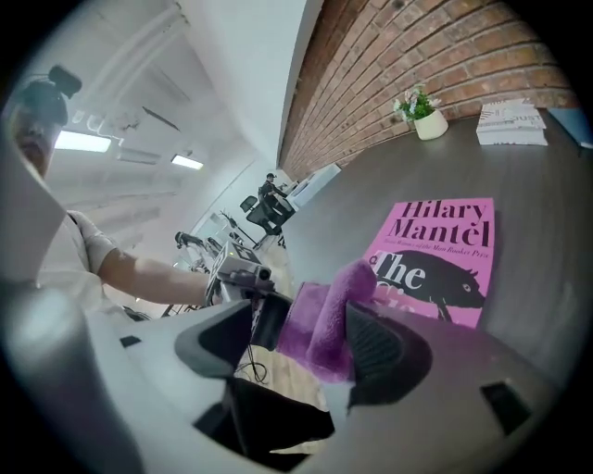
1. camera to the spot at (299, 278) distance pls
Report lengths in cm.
~34.1 cm
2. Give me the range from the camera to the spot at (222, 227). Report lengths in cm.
~419.9 cm
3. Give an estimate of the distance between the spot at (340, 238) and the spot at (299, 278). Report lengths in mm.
~143 mm
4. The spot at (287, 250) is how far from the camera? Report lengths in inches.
~20.9 in
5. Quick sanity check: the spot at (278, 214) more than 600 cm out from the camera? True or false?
false
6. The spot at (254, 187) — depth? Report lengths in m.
~4.030 m
